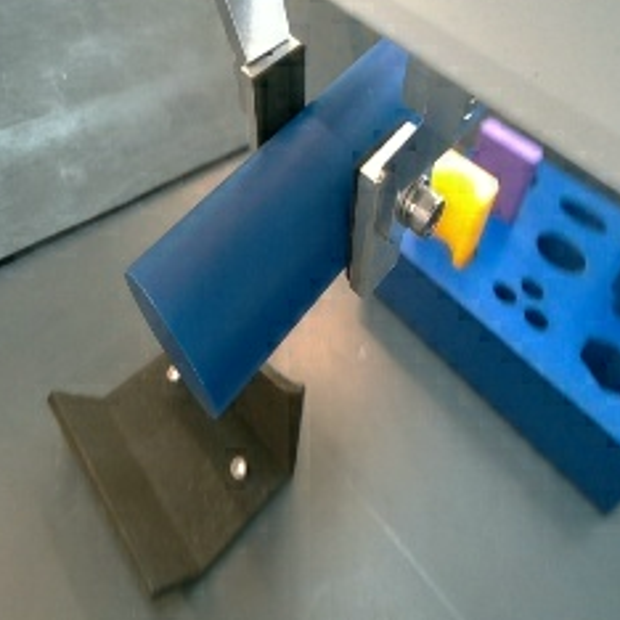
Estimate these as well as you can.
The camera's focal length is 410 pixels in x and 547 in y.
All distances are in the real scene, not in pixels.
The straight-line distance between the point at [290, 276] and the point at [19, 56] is 16 inches.
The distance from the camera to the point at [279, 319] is 5 inches.
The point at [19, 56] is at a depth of 14 inches.
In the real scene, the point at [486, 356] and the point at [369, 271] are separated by 9 inches, point to point.
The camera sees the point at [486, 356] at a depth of 13 inches.
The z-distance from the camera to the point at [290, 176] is 5 inches.
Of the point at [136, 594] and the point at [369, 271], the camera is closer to the point at [369, 271].
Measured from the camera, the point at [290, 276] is 5 inches away.
